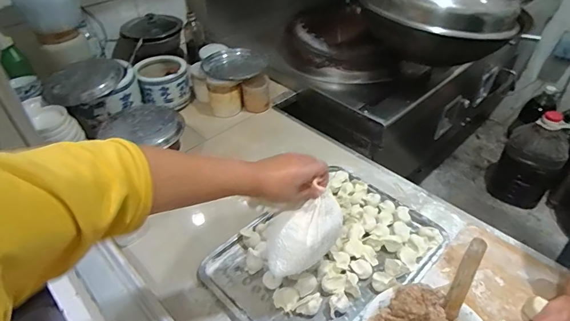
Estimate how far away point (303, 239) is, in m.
0.555
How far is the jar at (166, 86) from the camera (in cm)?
113.5
